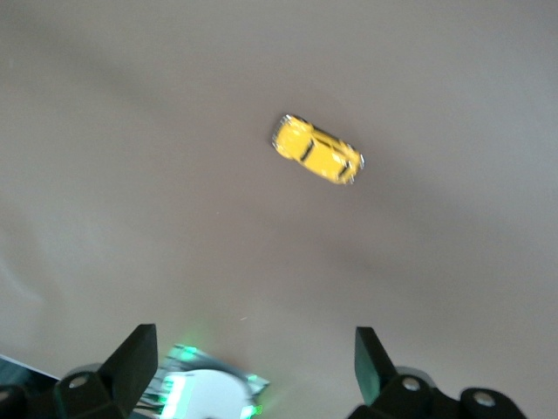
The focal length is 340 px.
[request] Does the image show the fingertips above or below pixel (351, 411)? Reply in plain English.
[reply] The fingertips appear above pixel (351, 411) in the image.
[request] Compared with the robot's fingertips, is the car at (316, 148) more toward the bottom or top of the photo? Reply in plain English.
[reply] The car at (316, 148) is nearer the top of the photo than the robot's fingertips.
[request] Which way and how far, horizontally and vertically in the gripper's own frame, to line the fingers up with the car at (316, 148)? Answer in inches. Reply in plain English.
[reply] To line the gripper up with the car at (316, 148) in its own frame, it should move 2.1 inches right and 4.1 inches up.
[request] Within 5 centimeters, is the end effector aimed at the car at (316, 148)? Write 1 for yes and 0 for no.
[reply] 0
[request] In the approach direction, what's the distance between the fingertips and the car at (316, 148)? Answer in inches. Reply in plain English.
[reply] For the fingertips to be even with the car at (316, 148), the arm must advance 9.2 inches.
